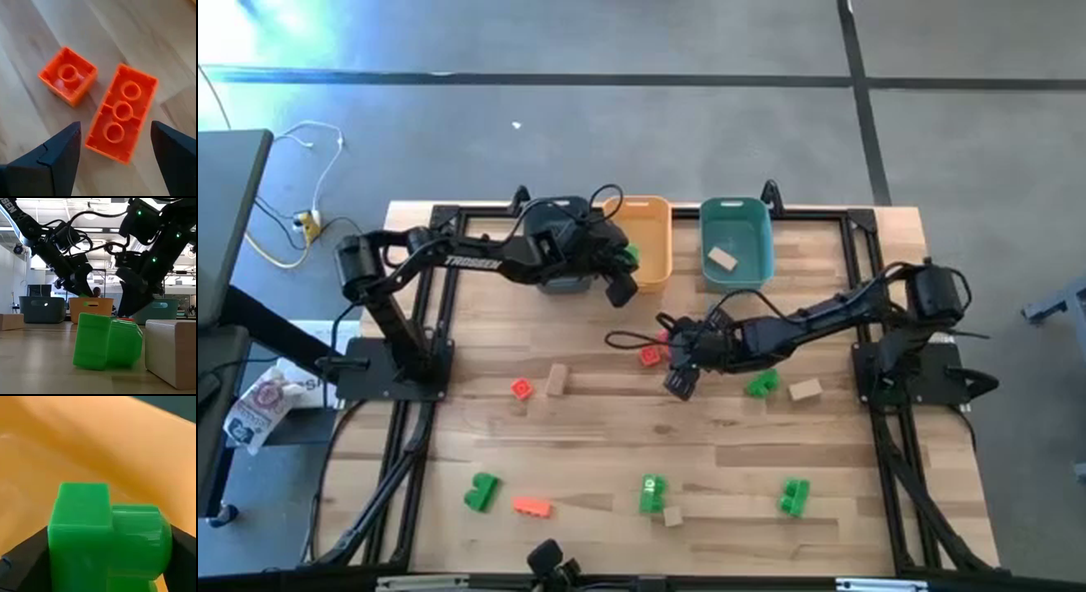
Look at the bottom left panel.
Input: Could you tell me how far apart the bright green block at x=107, y=547 and pixel x=72, y=435 really are, in millimetres? A rough figure will do. Just the number.
Output: 139
Input: Could you tell me how far apart pixel x=69, y=535 and pixel x=165, y=441 really are, in millimetres? A rough figure will do. Just the number.
Output: 104
Input: Could you tell me how far apart pixel x=139, y=567 and pixel x=152, y=434 really are, in millimetres? A rough figure will do. Just the number.
Output: 97
Input: Could you tell me how far apart pixel x=92, y=527 and pixel x=160, y=518 really are, in millimetres? A rough figure will do. Just the number.
Output: 24
